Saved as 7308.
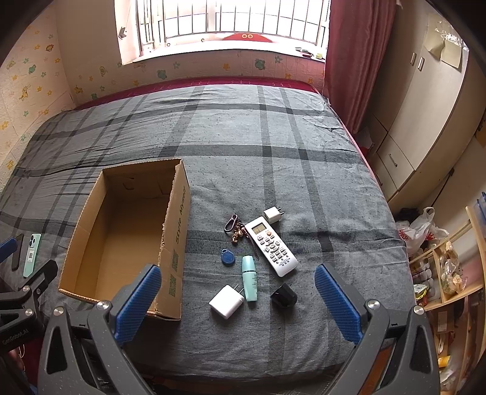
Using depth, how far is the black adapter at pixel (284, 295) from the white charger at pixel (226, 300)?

0.100 metres.

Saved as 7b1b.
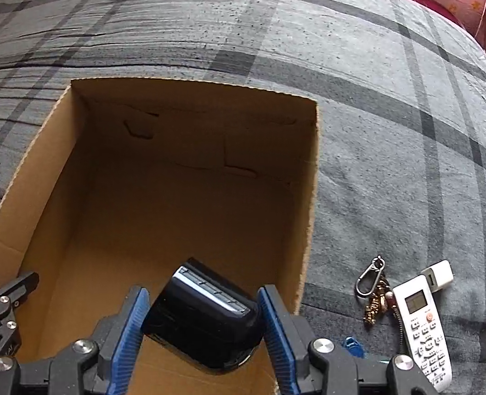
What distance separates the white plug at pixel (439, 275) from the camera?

0.243 metres.

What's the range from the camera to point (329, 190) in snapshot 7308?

0.469 metres.

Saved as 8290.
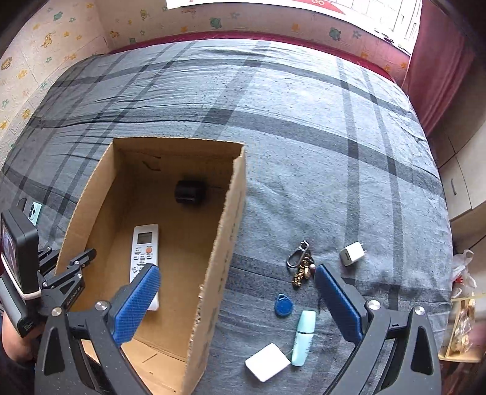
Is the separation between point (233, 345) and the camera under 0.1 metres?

No.

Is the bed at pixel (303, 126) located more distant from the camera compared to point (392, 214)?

Yes.

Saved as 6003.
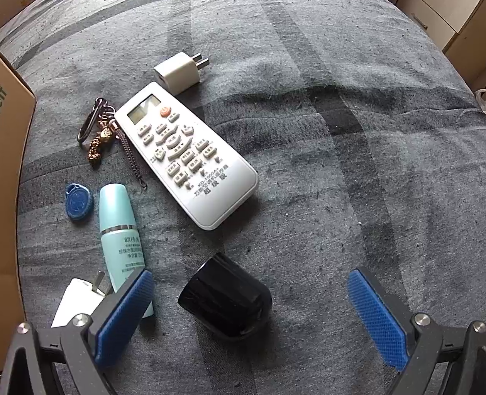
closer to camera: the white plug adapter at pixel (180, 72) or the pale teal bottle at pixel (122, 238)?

The pale teal bottle.

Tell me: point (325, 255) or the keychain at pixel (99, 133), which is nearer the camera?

Point (325, 255).

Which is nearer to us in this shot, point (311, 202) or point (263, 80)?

Point (311, 202).

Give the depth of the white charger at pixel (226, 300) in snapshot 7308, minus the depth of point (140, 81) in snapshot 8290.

-0.214 metres.

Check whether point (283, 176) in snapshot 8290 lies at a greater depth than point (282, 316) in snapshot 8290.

Yes.

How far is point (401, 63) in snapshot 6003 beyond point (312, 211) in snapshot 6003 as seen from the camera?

0.046 metres.

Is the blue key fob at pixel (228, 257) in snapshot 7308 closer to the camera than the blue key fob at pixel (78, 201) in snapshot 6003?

No.

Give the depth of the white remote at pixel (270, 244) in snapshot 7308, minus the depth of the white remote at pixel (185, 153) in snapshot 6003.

0.221 metres.

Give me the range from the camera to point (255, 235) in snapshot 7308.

0.385 metres.

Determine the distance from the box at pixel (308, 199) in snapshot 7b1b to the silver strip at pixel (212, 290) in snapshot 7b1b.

0.099 metres.

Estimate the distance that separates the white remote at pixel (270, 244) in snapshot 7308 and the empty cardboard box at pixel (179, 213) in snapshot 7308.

0.187 metres.

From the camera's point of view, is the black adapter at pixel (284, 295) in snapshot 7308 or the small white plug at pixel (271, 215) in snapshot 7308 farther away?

The small white plug.

